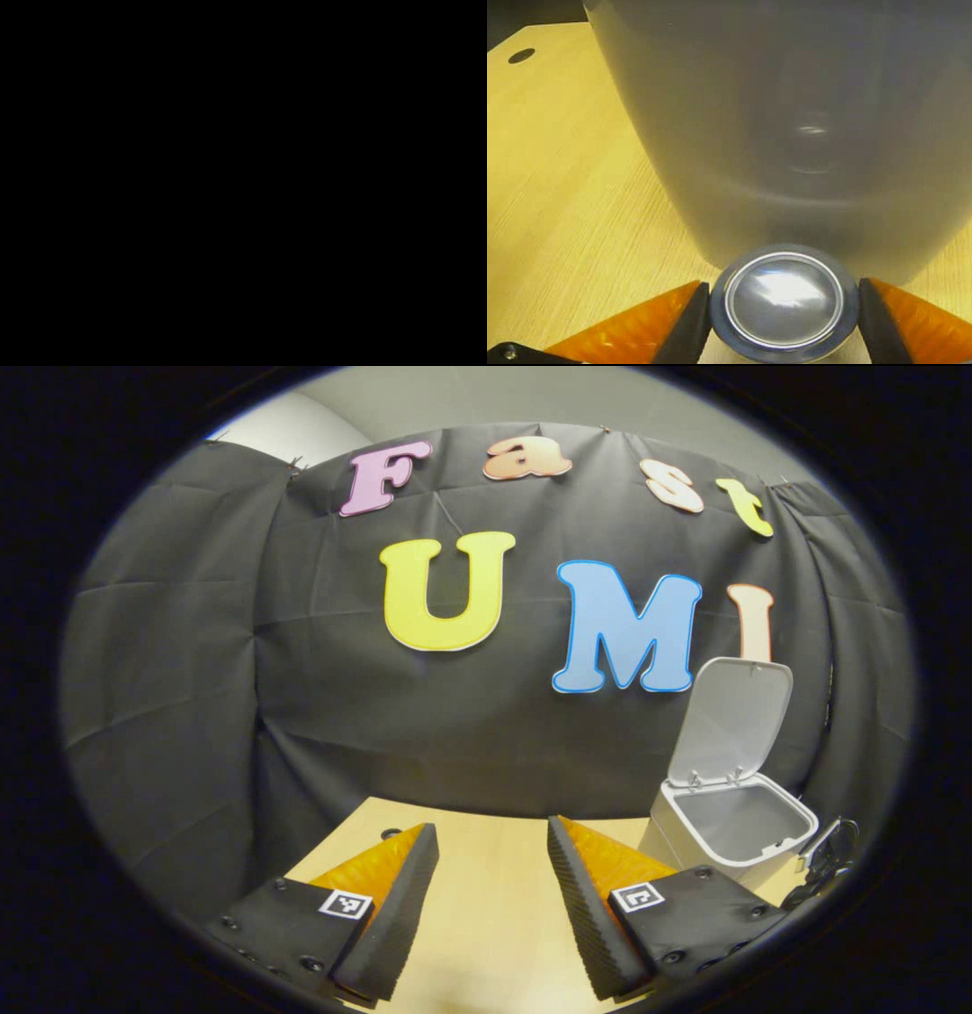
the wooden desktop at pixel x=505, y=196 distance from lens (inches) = 13
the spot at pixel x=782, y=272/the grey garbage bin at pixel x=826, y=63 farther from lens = spot at pixel x=782, y=272
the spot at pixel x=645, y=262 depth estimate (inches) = 11
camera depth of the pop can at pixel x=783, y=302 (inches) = 5
